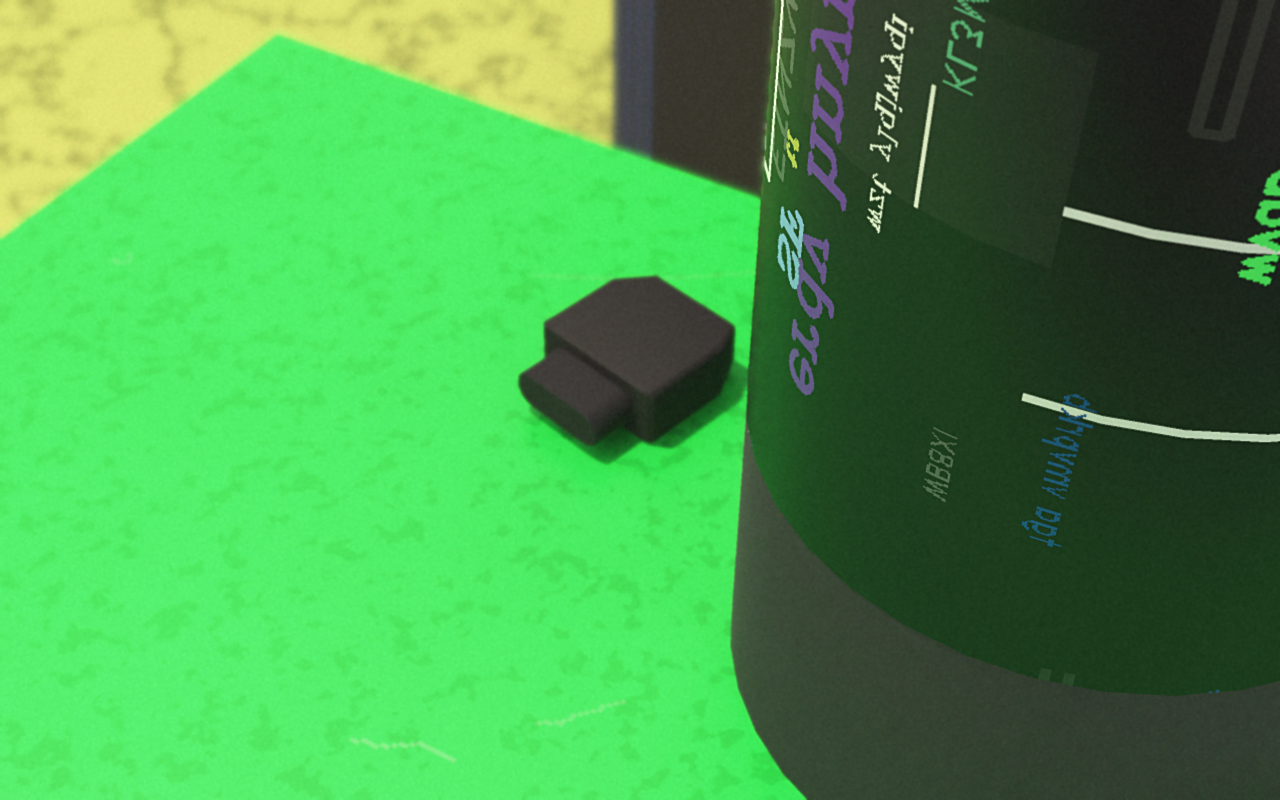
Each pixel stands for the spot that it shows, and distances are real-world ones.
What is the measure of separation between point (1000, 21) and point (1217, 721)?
7.9cm

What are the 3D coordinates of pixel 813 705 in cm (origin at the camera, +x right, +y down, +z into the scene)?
(1.9, 3.4, 19.3)

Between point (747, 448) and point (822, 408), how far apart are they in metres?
0.029

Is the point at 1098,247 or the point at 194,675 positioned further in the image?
the point at 194,675

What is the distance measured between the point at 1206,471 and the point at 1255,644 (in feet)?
0.083

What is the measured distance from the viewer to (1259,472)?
0.145 m

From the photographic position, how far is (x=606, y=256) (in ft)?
0.908

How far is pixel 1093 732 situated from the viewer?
0.171 m

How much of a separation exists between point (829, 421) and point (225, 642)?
9.3 cm

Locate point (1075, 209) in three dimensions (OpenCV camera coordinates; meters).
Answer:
(0.033, -0.014, 0.132)

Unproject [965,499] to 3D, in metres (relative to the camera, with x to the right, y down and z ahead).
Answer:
(0.029, 0.009, 0.157)

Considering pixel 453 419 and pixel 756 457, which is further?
pixel 453 419

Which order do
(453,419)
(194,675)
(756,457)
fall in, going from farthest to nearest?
(453,419)
(194,675)
(756,457)

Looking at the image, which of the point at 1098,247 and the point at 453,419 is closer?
the point at 1098,247

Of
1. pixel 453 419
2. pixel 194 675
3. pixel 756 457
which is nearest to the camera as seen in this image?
pixel 756 457

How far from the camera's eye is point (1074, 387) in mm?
143

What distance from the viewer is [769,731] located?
0.206 m

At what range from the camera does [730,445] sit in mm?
246

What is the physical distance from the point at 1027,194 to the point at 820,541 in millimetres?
54

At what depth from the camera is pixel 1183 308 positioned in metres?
0.134

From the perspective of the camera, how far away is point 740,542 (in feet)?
0.671

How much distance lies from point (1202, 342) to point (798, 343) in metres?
0.042

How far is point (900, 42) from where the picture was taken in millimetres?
135
